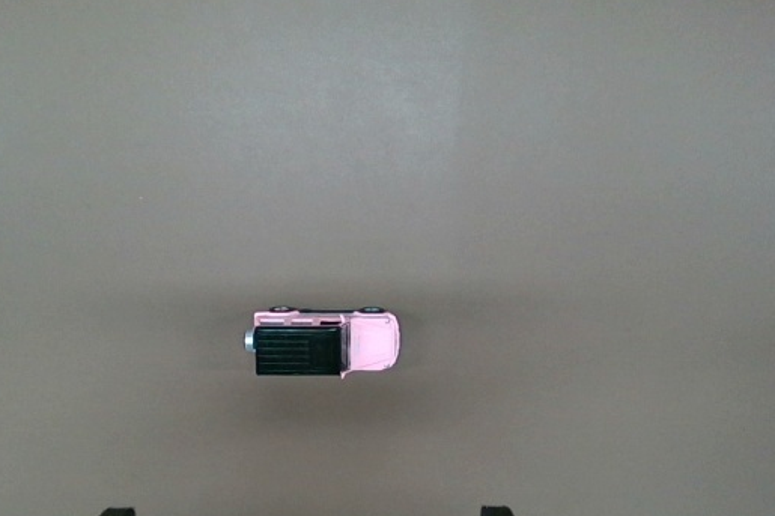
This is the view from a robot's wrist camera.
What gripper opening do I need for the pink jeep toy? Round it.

5 centimeters.

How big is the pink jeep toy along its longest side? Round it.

13 centimeters.

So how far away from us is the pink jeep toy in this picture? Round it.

47 centimeters.

